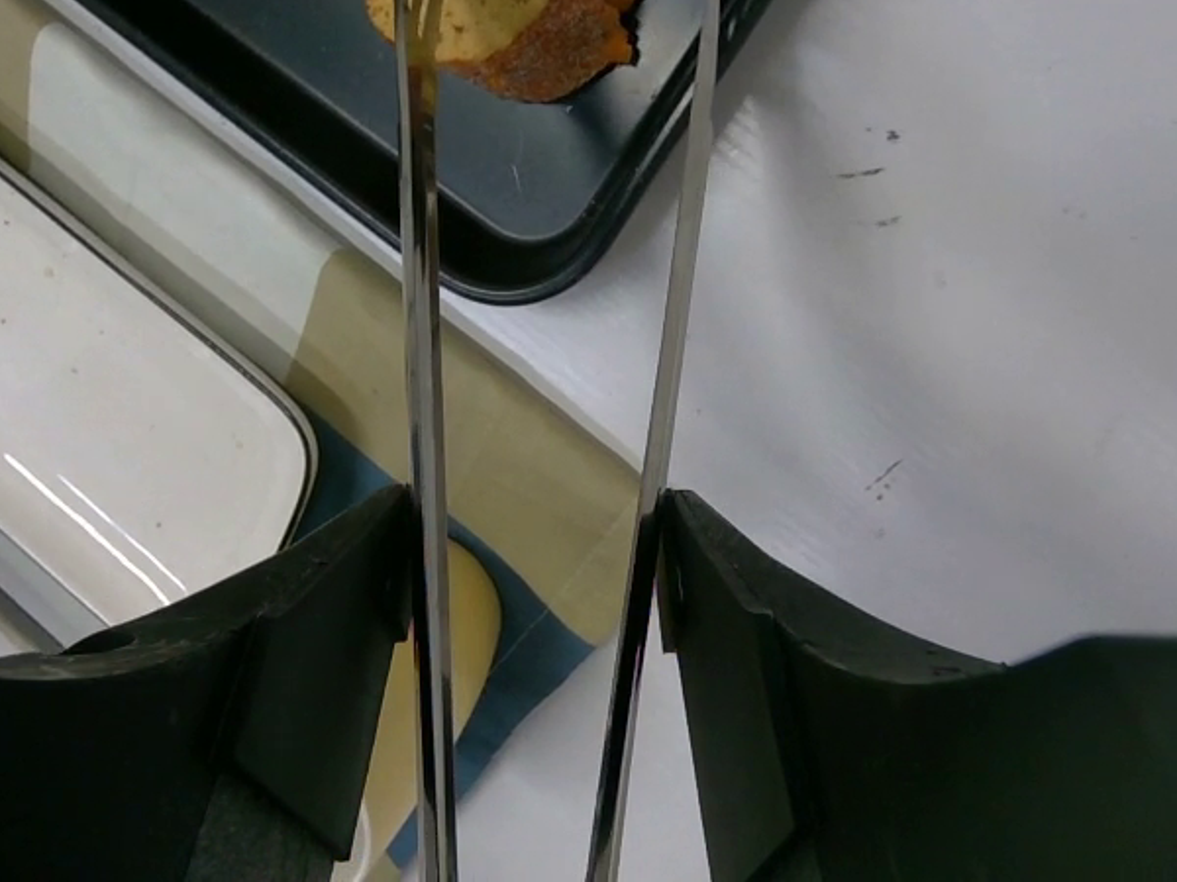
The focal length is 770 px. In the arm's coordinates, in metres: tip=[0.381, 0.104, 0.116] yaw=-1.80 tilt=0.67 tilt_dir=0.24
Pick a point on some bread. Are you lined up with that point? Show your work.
Bread: pixel (534, 18)
Spot straight below the gripper: (656, 387)
Error right in the picture ≈ -0.029 m
Error up in the picture ≈ 0.100 m
Picture right, in the arm's axes = (cos(yaw), sin(yaw)) = (cos(-1.80), sin(-1.80)) = (-0.227, -0.974)
Picture up, in the arm's axes = (-sin(yaw), cos(yaw)) = (0.974, -0.227)
Move = error right × picture right + error up × picture up = -0.029 × (-0.227, -0.974) + 0.100 × (0.974, -0.227) = (0.104, 0.006) m
Goal = tip + move = (0.381, 0.104) + (0.104, 0.006) = (0.485, 0.110) m
Distance to move = √(0.104² + 0.006²) = 0.104 m
Lined up (within 0.02 m)? 0.104 ≥ 0.02, so no
